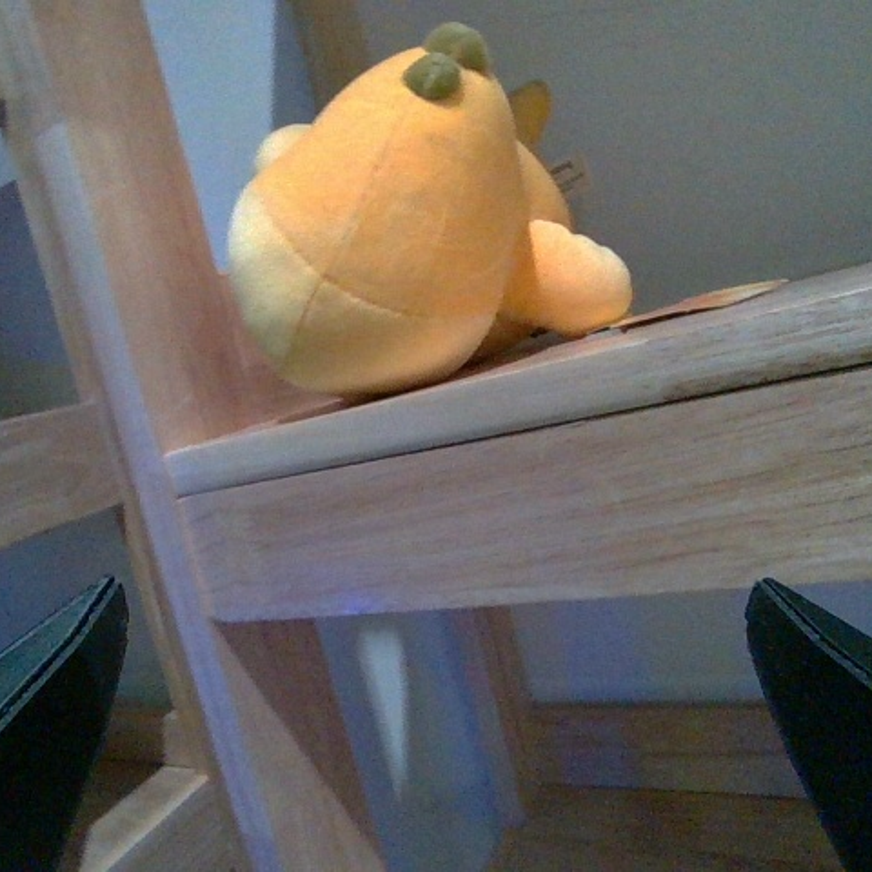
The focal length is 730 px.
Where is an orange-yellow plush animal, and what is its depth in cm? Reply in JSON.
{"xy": [400, 218], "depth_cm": 22.1}
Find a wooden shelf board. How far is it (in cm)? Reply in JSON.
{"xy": [573, 455], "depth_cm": 20.2}
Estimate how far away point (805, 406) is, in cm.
17.2
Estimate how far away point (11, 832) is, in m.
0.073
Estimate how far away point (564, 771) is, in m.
0.555
